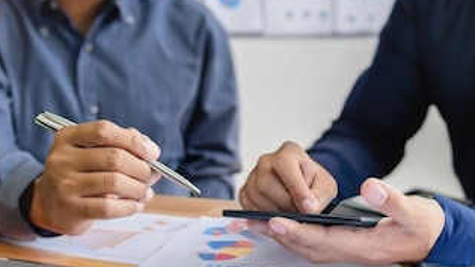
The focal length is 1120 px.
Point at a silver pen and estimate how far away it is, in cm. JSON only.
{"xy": [154, 163], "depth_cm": 86.5}
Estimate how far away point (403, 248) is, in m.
0.858
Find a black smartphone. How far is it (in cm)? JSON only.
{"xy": [306, 217], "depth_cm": 83.3}
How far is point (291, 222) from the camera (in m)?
0.829
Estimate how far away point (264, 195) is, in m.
0.943
